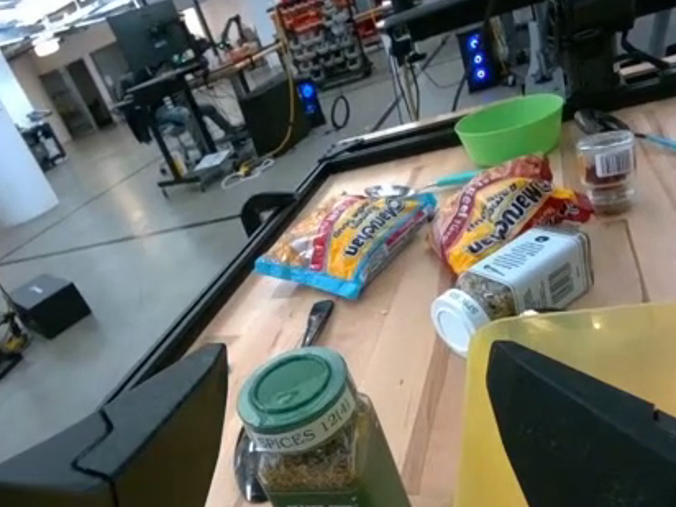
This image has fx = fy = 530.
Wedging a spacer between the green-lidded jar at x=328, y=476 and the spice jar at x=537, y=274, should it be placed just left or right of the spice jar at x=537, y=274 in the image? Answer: left
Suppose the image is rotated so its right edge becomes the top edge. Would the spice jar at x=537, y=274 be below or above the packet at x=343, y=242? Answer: above
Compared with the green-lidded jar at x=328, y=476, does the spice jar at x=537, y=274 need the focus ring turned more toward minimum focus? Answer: no
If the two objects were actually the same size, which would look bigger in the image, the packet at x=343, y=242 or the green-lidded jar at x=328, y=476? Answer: the green-lidded jar
